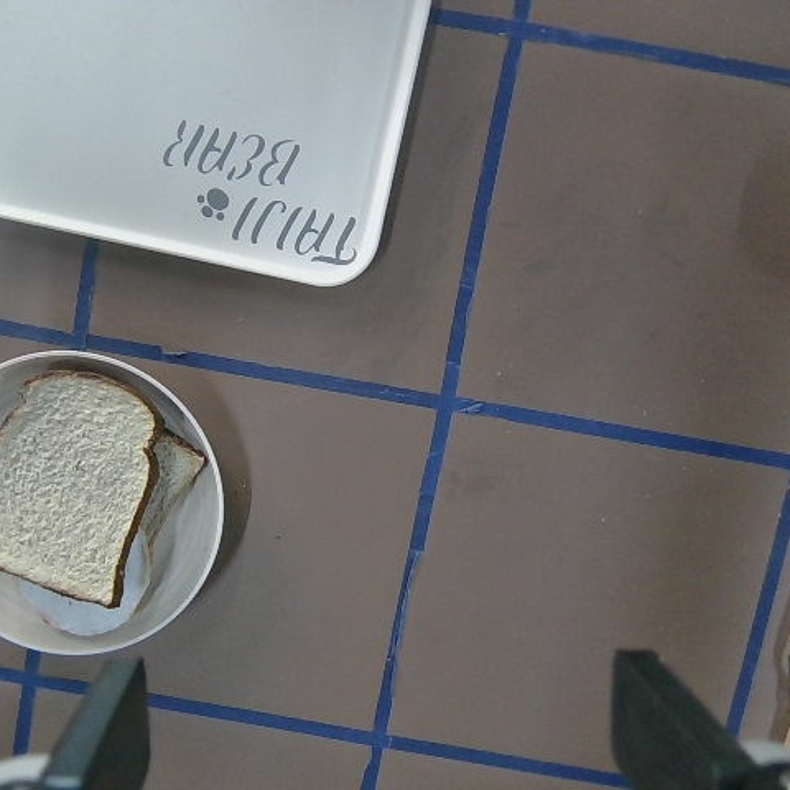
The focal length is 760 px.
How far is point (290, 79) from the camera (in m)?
0.48
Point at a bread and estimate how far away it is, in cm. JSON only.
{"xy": [68, 484], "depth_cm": 48.0}
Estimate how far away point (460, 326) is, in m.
0.50
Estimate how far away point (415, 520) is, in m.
0.51
